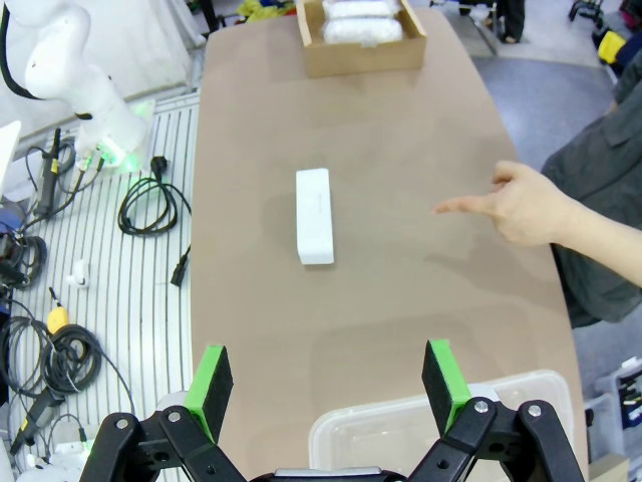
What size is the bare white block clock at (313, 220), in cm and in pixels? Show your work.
True span ≈ 14.0 cm
Edge pixels: (311, 169), (316, 264)
Span in pixels = √((316 − 311)² + (264 − 169)²) = 95 px
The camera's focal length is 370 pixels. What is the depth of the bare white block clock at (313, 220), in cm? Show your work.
Distance from the camera = focal length × true span / span in pixels = 370 × 14.0 / 95 = 54.5 cm
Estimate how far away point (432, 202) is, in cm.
57.8
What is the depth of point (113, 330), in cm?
67.1
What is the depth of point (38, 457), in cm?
55.5
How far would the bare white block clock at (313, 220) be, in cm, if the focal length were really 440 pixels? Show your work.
Distance from the camera = focal length × true span / span in pixels = 440 × 14.0 / 95 = 64.8 cm
